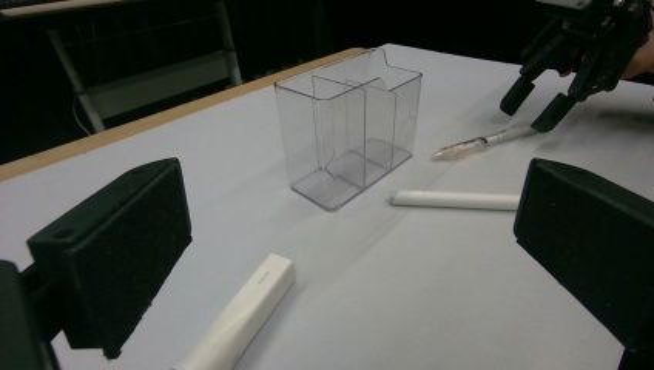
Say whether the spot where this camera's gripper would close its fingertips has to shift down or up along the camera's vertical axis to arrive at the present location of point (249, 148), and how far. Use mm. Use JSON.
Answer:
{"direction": "up", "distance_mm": 48}

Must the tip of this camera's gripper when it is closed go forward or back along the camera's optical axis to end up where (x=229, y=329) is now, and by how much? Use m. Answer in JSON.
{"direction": "forward", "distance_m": 0.069}

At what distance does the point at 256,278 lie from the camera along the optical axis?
209 millimetres

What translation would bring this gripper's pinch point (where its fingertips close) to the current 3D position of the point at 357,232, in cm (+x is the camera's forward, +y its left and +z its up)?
(15.6, -1.5, -3.2)

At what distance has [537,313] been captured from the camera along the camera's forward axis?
20.1 centimetres

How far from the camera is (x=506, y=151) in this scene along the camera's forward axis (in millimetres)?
352

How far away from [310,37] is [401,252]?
2011 mm

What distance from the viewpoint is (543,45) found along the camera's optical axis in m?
0.359

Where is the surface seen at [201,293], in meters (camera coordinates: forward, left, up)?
(0.228, 0.085, -0.075)

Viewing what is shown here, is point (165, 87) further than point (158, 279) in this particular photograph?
Yes

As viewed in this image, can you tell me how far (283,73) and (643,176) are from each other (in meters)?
0.566

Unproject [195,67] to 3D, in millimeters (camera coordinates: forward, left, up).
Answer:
(1663, 652, 586)

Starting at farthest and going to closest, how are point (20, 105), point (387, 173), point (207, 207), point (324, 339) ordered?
1. point (20, 105)
2. point (387, 173)
3. point (207, 207)
4. point (324, 339)

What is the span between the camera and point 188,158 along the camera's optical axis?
38.1 cm

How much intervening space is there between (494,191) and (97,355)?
0.319 metres

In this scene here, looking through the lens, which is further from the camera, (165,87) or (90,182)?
(165,87)

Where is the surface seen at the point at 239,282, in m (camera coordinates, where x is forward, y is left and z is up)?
(0.233, 0.060, -0.069)

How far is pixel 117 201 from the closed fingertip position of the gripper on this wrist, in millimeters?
70

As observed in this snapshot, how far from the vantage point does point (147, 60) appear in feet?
5.262

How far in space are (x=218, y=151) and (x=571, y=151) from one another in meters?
0.384

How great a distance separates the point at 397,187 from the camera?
31.3 cm

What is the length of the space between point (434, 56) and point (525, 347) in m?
0.567

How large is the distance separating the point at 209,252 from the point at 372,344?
0.142 m

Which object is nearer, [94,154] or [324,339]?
[324,339]

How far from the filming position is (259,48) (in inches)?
76.29

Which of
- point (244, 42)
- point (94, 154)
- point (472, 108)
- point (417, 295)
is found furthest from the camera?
point (244, 42)

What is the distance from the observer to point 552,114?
335mm
